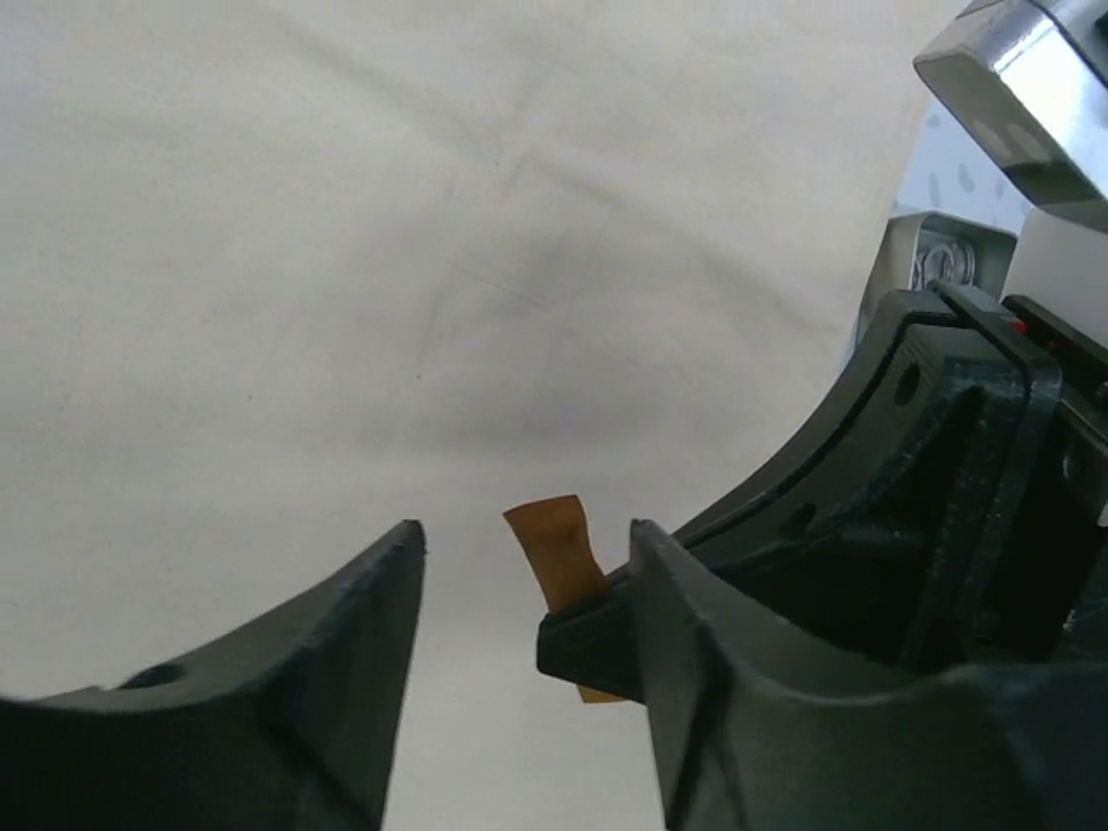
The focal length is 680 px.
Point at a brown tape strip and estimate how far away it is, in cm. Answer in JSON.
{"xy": [551, 527], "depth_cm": 16.0}
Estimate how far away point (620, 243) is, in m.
0.300
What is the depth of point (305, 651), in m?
0.080
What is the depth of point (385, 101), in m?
0.252
